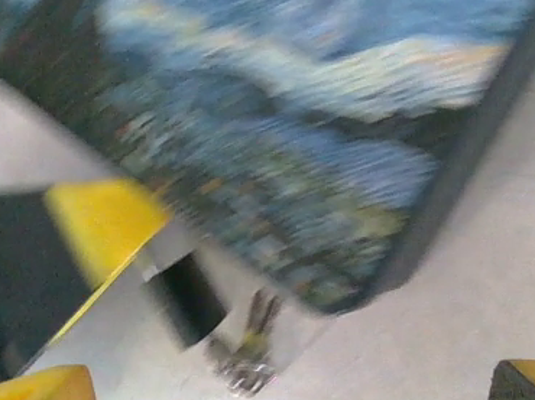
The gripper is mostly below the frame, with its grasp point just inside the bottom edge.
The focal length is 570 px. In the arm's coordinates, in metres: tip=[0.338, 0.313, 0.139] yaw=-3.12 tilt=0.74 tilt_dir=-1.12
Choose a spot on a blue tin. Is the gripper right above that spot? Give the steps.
Blue tin: pixel (291, 49)
Going straight down, the gripper lands at: (412, 339)
Gap right in the picture ≈ -0.016 m
Gap up in the picture ≈ 0.082 m
Picture right, in the arm's axes = (cos(yaw), sin(yaw)) = (cos(-3.12), sin(-3.12)) = (-1.000, -0.022)
Picture up, in the arm's axes = (-sin(yaw), cos(yaw)) = (0.022, -1.000)
Move = gap right × picture right + gap up × picture up = -0.016 × (-1.000, -0.022) + 0.082 × (0.022, -1.000) = (0.018, -0.082) m
Goal = tip + move = (0.338, 0.313) + (0.018, -0.082) = (0.356, 0.231) m
Distance to move = √(0.018² + (-0.082)²) = 0.084 m
Lined up (within 0.02 m)? 0.084 ≥ 0.02, so no
